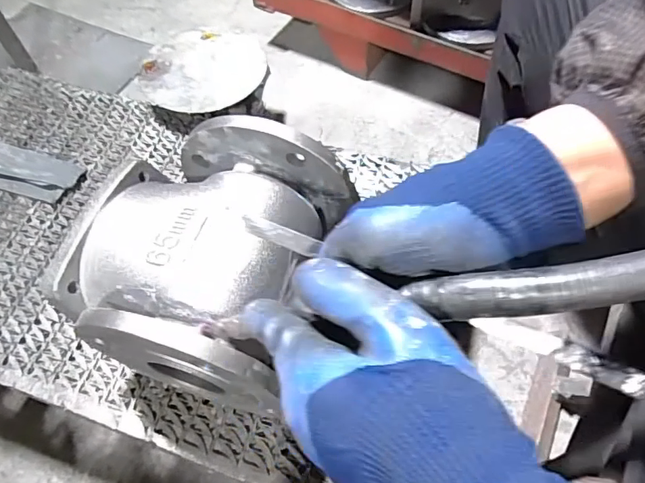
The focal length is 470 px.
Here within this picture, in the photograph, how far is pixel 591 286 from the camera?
0.653 feet

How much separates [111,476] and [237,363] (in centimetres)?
43.2

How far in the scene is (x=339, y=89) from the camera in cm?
95.6

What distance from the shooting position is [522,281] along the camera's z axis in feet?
0.679

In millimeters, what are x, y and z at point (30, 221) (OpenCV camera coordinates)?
(-350, -24, 570)

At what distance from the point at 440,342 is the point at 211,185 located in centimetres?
27.0

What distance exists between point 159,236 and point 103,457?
406 mm

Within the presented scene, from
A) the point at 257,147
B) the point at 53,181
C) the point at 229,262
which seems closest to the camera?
the point at 229,262

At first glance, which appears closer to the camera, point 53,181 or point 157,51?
point 53,181

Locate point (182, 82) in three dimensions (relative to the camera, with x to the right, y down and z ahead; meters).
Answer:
(-0.183, -0.208, 0.622)

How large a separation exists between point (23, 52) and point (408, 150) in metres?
0.776

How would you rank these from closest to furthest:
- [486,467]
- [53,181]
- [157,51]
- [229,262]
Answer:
[486,467], [229,262], [53,181], [157,51]

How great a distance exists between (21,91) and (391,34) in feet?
1.946

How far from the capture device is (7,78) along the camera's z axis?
2.273 ft

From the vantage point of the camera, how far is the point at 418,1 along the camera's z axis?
75.5cm

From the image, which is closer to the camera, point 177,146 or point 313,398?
point 313,398

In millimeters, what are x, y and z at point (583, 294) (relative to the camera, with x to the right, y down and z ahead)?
(111, 23, 199)

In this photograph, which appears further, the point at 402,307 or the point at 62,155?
the point at 62,155

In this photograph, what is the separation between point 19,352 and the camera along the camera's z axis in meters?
0.485

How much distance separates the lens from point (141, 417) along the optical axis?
1.468ft

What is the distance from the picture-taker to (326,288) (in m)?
0.218

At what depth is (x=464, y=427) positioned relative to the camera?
0.565 feet

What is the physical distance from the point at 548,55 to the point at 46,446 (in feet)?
2.444
